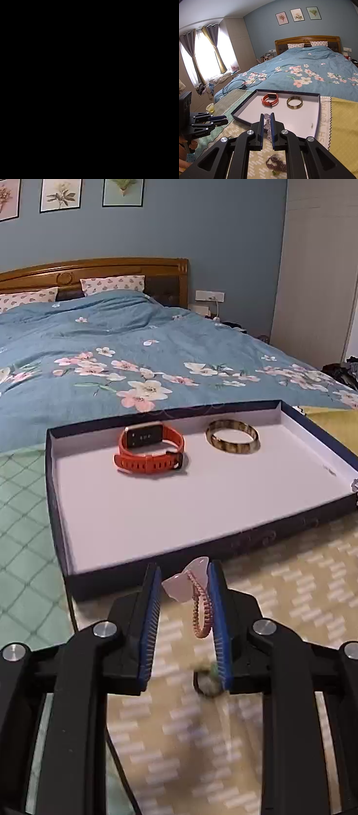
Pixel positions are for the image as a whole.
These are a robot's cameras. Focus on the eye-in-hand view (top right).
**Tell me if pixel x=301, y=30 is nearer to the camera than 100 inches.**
yes

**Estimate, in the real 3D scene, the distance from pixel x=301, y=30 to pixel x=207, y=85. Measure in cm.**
280.2 centimetres

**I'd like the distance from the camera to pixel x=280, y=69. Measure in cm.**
84.5 centimetres

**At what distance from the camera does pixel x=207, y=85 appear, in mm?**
1764 millimetres

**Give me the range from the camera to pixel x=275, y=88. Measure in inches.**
22.8 inches

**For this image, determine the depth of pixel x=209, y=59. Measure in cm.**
196.0 centimetres

